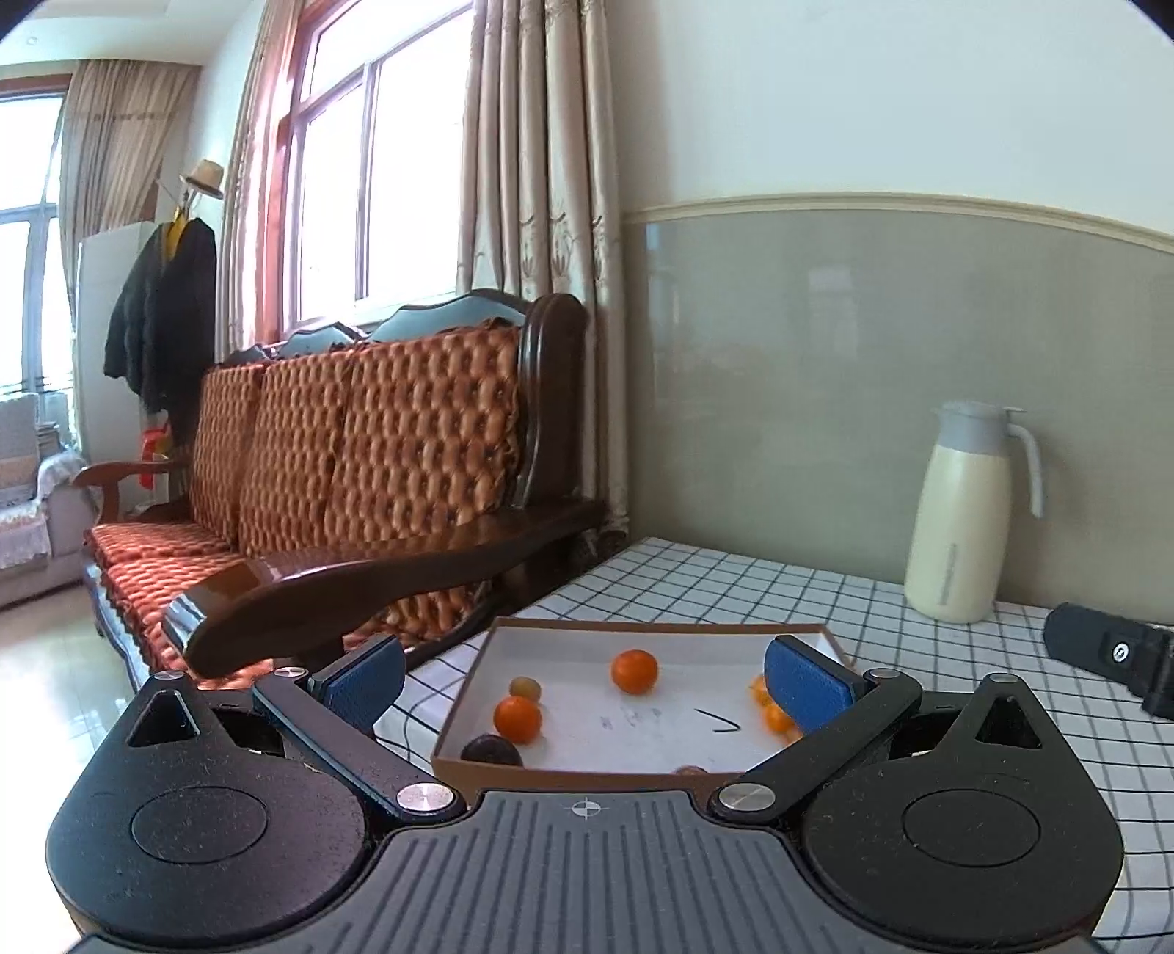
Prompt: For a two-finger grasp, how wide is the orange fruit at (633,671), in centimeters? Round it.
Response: 4

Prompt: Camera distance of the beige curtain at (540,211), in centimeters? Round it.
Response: 86

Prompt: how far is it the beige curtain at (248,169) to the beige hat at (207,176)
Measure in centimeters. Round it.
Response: 38

